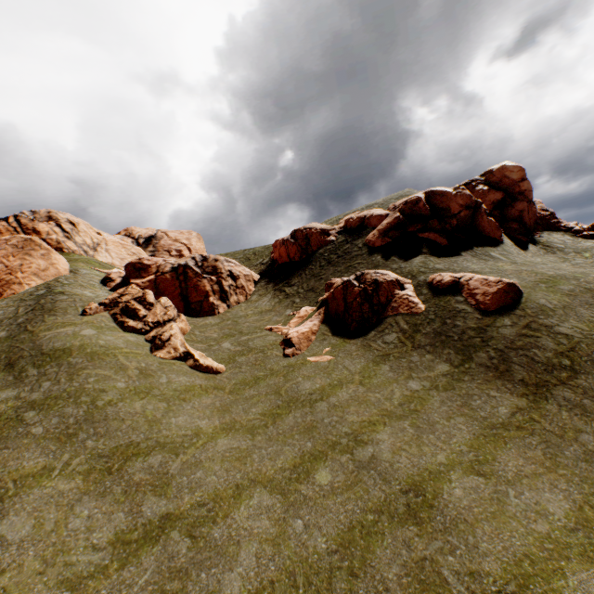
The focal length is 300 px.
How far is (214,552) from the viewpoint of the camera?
875cm

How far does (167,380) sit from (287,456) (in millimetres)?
7897

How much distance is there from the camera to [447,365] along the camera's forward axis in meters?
15.3

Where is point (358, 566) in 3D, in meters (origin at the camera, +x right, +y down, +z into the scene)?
(1.71, 7.48, 8.23)

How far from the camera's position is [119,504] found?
10.0m

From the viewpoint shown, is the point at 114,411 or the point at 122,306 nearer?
the point at 114,411

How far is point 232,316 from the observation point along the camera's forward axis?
26219 millimetres

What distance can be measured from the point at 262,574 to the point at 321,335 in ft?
44.6

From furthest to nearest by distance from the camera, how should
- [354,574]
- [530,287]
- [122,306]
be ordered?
[122,306]
[530,287]
[354,574]

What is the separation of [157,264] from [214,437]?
20.7m

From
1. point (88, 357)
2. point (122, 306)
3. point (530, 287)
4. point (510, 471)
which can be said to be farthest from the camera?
point (122, 306)

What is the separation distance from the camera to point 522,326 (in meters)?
15.4

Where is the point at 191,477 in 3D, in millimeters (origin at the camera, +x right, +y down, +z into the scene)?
(-3890, 6667, 10969)

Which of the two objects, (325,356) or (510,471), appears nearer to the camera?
(510,471)

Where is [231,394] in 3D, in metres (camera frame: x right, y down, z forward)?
(-3.47, 5.19, 15.73)

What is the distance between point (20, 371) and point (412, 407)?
1892 centimetres

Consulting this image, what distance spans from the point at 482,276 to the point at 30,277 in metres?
34.3

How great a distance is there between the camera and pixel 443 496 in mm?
9445

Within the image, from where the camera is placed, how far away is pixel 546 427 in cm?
1133

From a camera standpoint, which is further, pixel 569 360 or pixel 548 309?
pixel 548 309

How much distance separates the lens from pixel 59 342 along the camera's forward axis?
16484 millimetres

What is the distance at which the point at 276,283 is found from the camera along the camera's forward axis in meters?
30.7

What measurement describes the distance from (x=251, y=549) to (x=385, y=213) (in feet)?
89.8
